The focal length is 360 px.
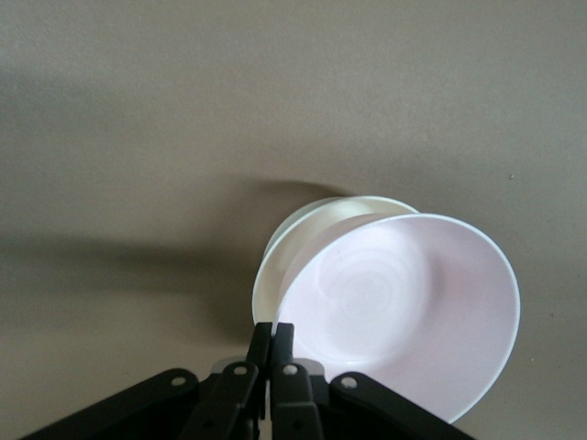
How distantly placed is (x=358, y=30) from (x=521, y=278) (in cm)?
22.6

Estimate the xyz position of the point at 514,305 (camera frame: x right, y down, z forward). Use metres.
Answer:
(0.102, 0.038, 0.165)

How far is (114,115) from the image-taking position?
186 millimetres

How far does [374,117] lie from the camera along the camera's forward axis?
0.713 ft

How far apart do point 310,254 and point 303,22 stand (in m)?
0.127

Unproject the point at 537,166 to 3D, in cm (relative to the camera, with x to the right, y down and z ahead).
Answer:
(17.4, -4.2, 25.4)

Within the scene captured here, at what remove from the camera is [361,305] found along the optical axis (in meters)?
0.200

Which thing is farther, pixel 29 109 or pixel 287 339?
pixel 29 109

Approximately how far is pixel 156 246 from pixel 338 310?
0.114 meters

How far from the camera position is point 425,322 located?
201 mm

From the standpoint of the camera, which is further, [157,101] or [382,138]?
[382,138]

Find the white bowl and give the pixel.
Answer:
[297,246]

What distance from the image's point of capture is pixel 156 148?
196 millimetres

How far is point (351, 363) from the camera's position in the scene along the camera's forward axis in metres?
0.205

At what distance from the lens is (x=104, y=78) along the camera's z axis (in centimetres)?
18.0

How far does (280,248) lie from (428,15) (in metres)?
0.163

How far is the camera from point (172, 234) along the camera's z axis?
8.34 inches
